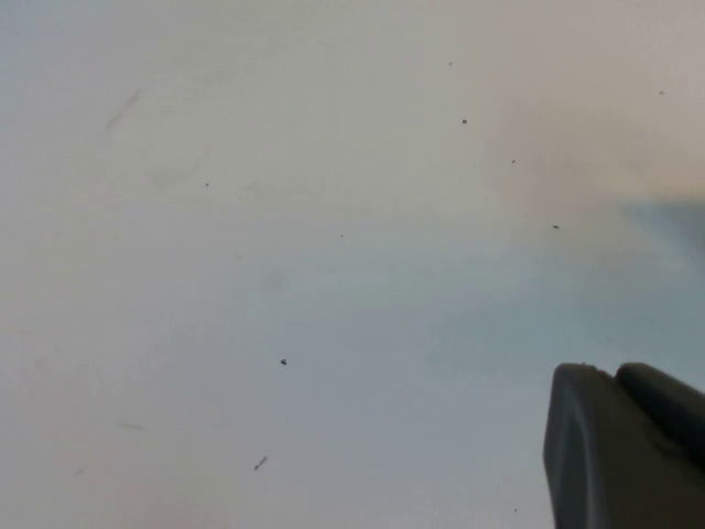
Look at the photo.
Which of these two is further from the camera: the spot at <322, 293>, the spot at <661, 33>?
Of the spot at <322, 293> and the spot at <661, 33>, the more distant from the viewpoint is the spot at <661, 33>.

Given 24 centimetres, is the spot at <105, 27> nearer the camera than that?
no

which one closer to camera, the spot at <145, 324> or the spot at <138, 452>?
The nearer to the camera, of the spot at <145, 324> and the spot at <138, 452>, is the spot at <138, 452>.

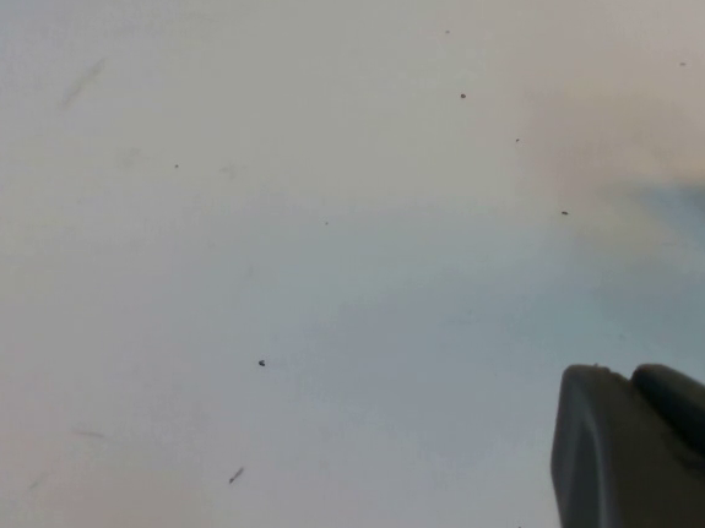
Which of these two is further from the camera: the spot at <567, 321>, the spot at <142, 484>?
Of the spot at <567, 321> and the spot at <142, 484>, the more distant from the viewpoint is the spot at <567, 321>.

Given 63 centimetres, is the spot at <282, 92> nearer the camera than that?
yes

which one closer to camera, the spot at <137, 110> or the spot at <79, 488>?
The nearer to the camera, of the spot at <137, 110> and the spot at <79, 488>, is the spot at <79, 488>.

